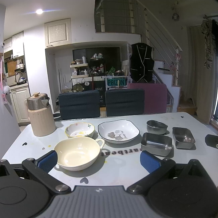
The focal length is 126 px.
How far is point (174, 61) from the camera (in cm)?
182.7
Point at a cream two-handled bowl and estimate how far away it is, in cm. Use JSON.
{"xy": [76, 152], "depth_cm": 49.2}
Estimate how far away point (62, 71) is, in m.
2.268
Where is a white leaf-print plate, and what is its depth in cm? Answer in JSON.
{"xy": [118, 133], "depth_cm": 59.8}
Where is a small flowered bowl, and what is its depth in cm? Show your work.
Location: (80, 131)
Edges: (65, 130), (94, 129)
Size in the image = sqrt((94 - 65)**2 + (130 - 129)**2) = 29 px
Physical size ~ 14.7 cm
Depth = focal length * physical size / size in the image = 126 * 14.7 / 29 = 63.9 cm
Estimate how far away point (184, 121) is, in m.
0.697
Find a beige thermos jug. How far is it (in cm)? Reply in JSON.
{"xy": [40, 115], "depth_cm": 58.0}
